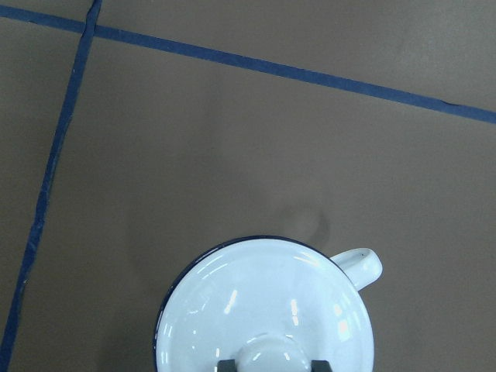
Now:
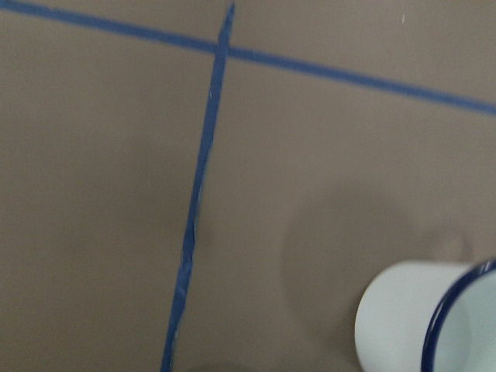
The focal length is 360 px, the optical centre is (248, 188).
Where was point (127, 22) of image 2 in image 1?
out of view
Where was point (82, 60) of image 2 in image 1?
out of view
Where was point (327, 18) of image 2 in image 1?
out of view
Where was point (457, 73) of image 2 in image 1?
out of view
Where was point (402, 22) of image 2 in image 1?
out of view
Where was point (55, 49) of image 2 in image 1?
out of view
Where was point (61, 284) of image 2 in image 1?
out of view
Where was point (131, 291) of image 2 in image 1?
out of view
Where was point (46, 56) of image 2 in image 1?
out of view
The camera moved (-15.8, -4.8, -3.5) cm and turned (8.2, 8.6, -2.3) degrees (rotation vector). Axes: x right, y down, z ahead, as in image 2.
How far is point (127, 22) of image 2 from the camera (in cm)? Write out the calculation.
In image 1: out of view, so can't triangulate
Depth by eye ≈ 31.4 cm
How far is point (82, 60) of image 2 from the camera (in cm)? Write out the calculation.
In image 1: out of view, so can't triangulate
Depth by eye ≈ 30.3 cm
